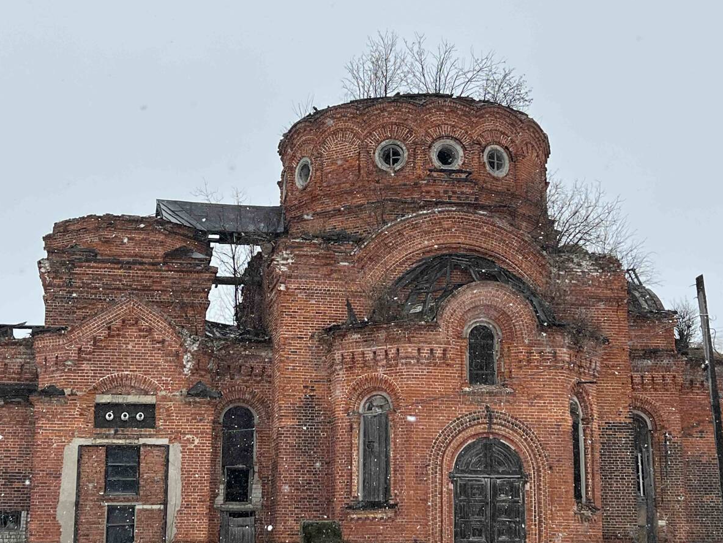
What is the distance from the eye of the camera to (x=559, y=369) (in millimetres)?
18233

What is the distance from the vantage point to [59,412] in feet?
60.0

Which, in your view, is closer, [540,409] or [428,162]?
[540,409]

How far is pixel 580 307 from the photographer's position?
2070 centimetres

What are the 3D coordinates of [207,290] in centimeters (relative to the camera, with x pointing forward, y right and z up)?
(2172, -341, -41)

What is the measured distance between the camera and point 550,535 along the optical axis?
17546 mm

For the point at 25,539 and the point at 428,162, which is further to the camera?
the point at 428,162

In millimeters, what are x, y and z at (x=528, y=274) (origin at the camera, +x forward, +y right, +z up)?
(20671, 3529, -71)

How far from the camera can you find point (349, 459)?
18266 mm

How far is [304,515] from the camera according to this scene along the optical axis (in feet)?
61.4

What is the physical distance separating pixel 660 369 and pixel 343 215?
7.93 metres

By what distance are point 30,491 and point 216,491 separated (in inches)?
141

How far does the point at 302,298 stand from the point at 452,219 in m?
3.59

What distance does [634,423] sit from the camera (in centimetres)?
2180

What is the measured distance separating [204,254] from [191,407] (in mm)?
5087

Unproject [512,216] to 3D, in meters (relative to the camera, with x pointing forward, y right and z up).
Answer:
(22.53, 3.47, 1.26)

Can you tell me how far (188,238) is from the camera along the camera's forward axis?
22704mm

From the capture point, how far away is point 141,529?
59.5 feet

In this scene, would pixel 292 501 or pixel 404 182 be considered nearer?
pixel 292 501

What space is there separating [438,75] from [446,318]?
47.6 ft

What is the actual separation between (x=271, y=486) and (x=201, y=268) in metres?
5.14
